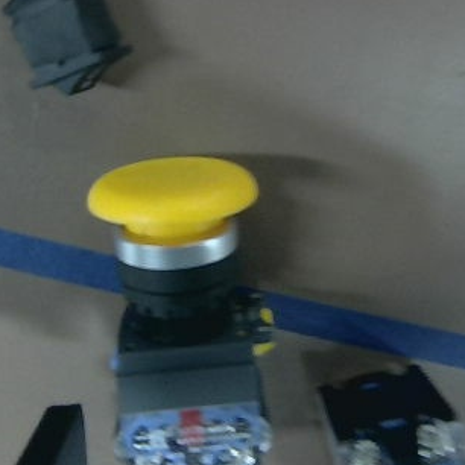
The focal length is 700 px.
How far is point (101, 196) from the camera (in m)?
0.160
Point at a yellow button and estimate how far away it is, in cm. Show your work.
Pixel: (169, 201)
Edges: (91, 208), (257, 193)
Apparent size = √((257 − 91)² + (208 − 193)²) = 167 px
Physical size ≈ 3.8 cm
Distance = focal length × physical size / apparent size = 700 × 3.8 / 167 = 15.9 cm
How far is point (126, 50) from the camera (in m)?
0.167
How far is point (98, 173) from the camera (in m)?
0.183
